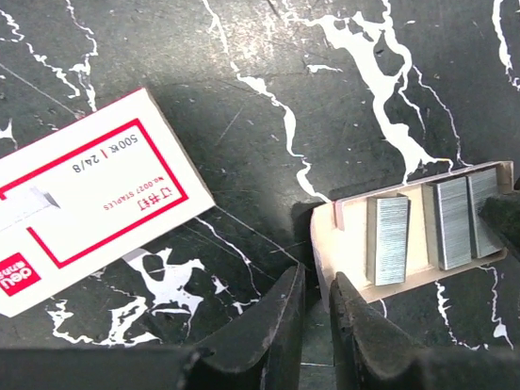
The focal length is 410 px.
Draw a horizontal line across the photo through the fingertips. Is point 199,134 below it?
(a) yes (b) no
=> (b)
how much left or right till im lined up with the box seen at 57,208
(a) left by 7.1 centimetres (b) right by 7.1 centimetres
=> (a)
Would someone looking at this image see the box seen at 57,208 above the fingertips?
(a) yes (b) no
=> (a)
